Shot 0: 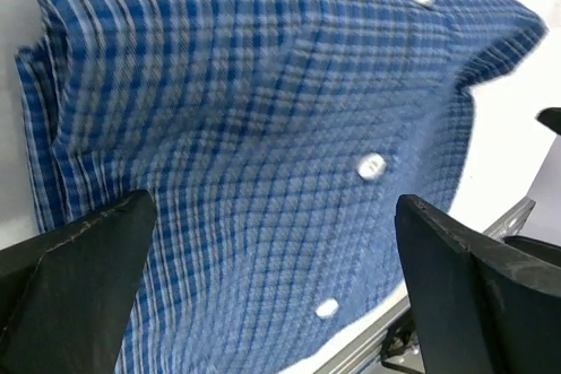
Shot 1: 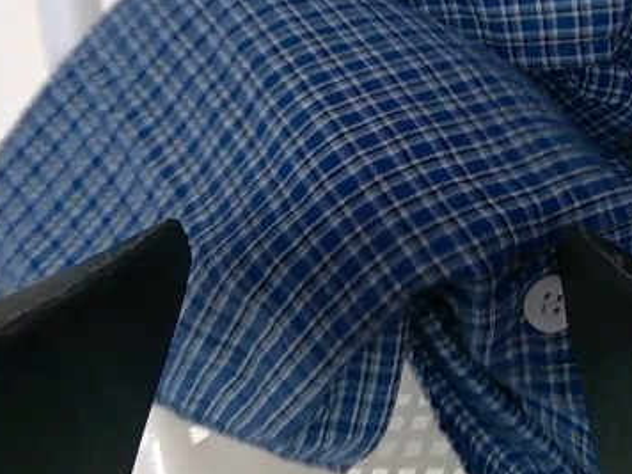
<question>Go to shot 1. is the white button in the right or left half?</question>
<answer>right</answer>
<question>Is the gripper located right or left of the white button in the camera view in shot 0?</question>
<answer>left</answer>
